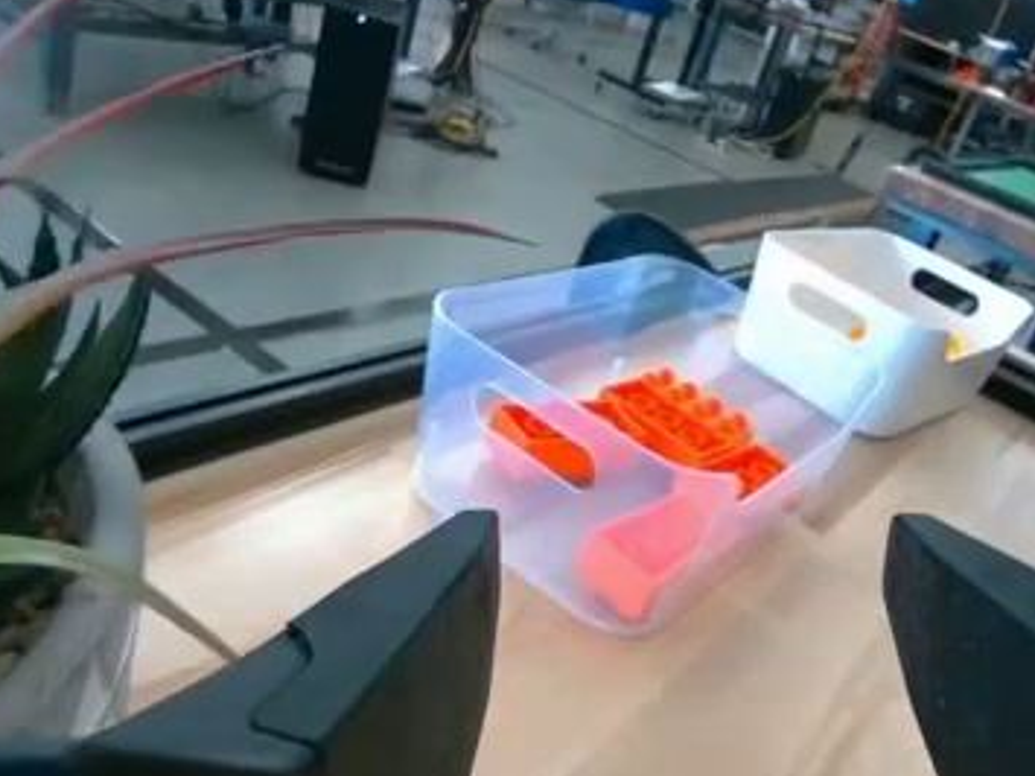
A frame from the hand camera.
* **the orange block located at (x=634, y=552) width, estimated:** 2.9 centimetres
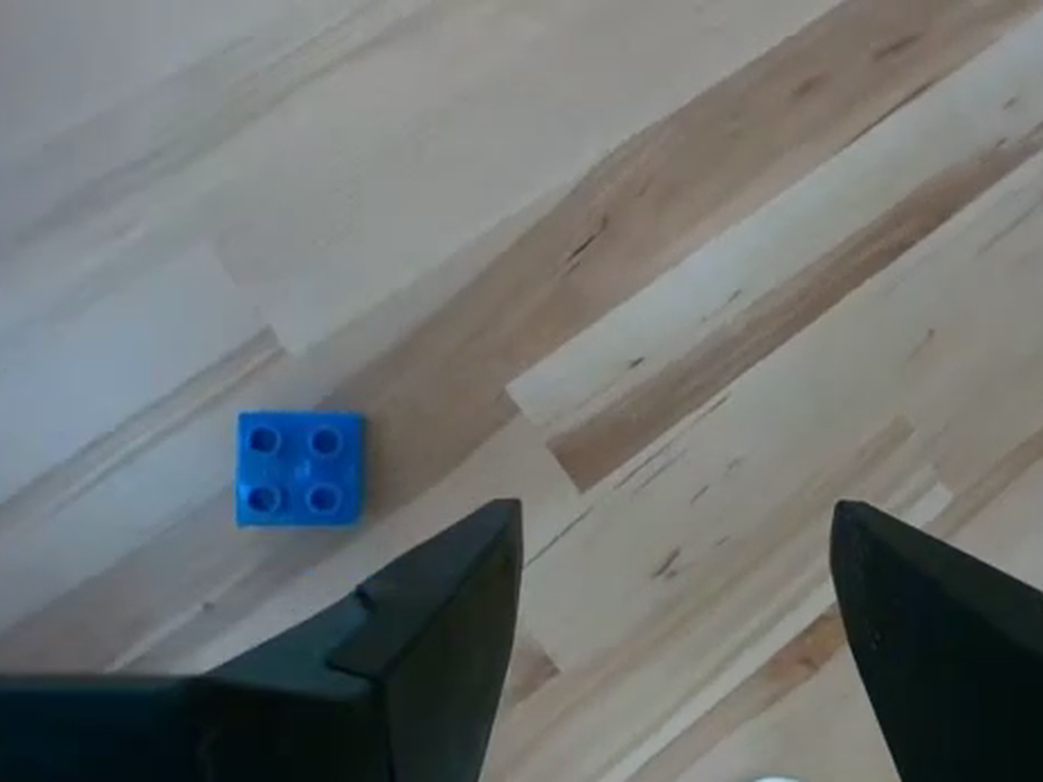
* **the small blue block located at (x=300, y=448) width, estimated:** 3.3 centimetres
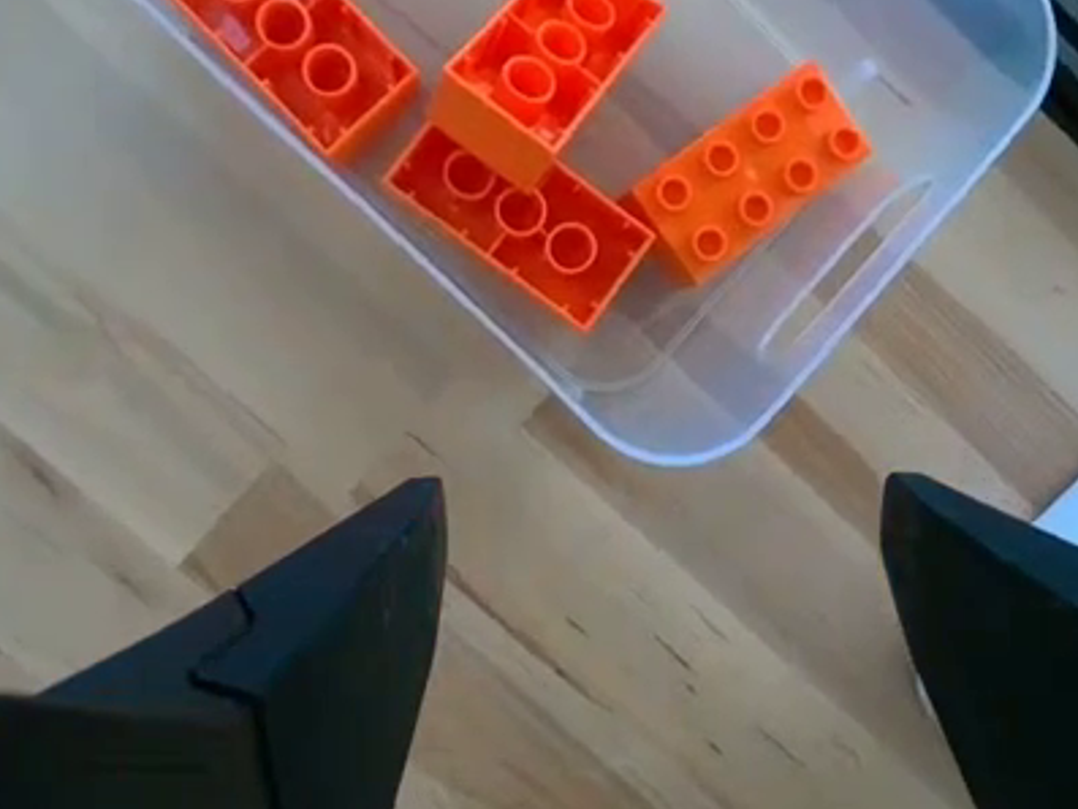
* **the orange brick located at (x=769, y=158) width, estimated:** 3.2 centimetres
